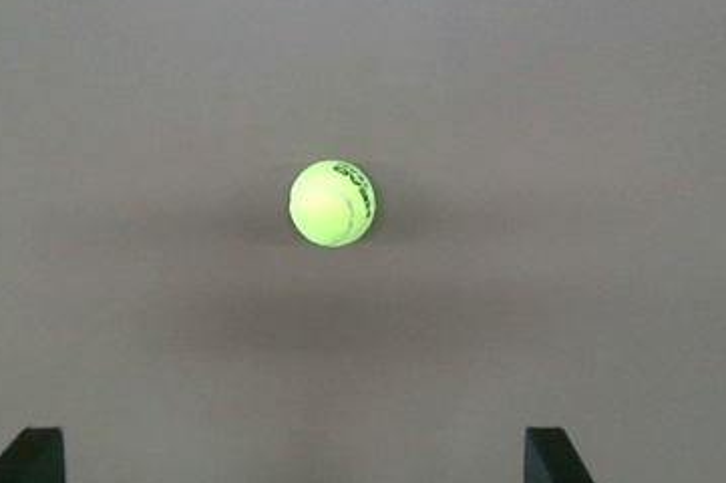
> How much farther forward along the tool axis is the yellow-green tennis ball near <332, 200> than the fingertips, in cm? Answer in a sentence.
Along the gripper's pointing direction, the yellow-green tennis ball near <332, 200> lies ahead of the fingertips by 41.7 centimeters.
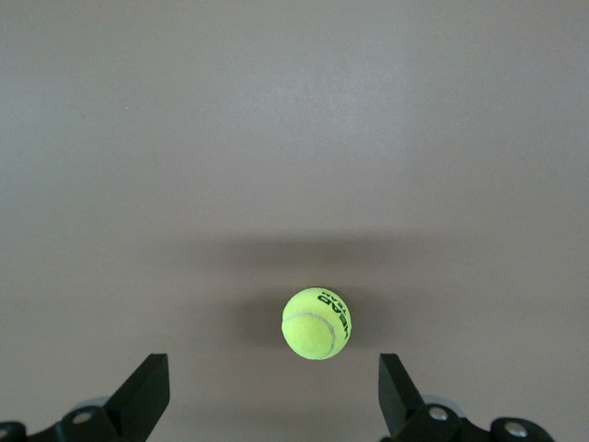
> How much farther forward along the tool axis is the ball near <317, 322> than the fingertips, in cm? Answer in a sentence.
Along the gripper's pointing direction, the ball near <317, 322> lies ahead of the fingertips by 15.1 centimeters.
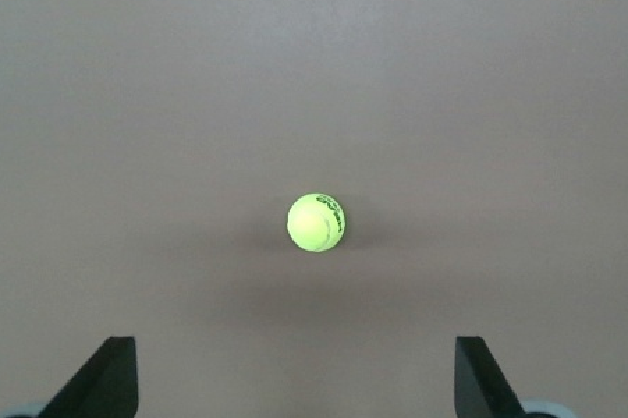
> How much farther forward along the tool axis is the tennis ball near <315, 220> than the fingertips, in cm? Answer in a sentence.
Along the gripper's pointing direction, the tennis ball near <315, 220> lies ahead of the fingertips by 43.3 centimeters.
